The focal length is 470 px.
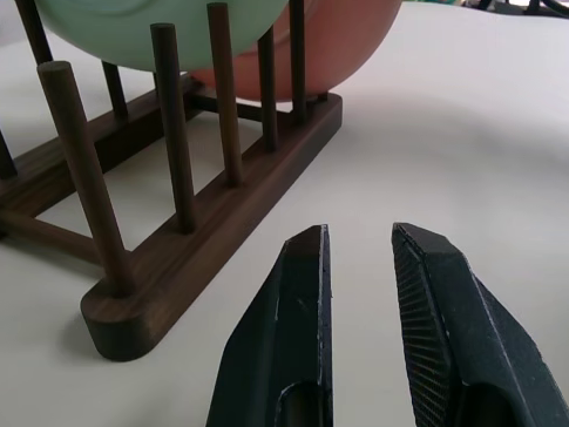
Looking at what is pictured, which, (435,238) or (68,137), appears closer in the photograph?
(435,238)

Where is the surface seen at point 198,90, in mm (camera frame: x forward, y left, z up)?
(333, 61, 88)

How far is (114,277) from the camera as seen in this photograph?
165 mm

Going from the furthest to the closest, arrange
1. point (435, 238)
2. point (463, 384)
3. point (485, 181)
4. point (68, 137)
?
point (485, 181) > point (68, 137) > point (435, 238) > point (463, 384)

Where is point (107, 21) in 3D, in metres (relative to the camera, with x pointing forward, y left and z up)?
(0.217, 0.082, 0.089)

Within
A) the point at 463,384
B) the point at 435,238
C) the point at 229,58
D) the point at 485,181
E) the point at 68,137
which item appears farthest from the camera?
the point at 485,181

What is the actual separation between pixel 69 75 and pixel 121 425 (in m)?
0.108

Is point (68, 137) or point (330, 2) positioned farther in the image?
point (330, 2)

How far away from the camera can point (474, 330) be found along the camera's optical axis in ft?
0.207

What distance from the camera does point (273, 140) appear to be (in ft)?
0.829

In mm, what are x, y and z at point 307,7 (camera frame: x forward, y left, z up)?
(247, -13, 112)

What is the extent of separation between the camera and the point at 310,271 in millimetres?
77

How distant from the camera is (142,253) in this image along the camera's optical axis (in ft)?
0.626

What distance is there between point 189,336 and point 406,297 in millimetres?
117

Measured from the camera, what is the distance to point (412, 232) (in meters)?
0.089

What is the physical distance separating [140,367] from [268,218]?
98mm

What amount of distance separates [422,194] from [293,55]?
106mm

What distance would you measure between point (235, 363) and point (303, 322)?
11mm

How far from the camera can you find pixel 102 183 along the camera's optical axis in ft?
0.498

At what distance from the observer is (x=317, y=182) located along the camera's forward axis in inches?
10.56

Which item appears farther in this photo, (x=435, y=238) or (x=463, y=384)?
(x=435, y=238)

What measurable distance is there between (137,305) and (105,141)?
0.142 m

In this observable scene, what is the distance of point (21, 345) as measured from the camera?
0.583ft
